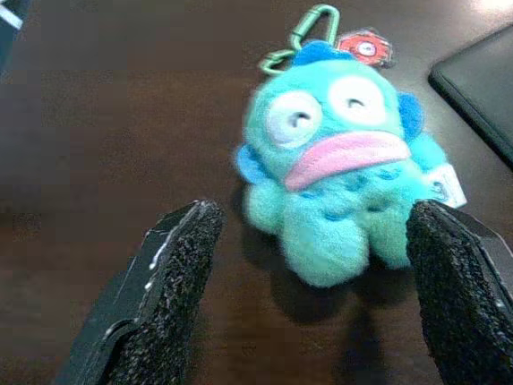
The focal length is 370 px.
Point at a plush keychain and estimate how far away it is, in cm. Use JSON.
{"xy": [337, 165], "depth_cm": 12.3}
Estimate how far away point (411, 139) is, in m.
0.143
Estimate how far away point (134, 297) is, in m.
0.068
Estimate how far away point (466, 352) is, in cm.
7.2
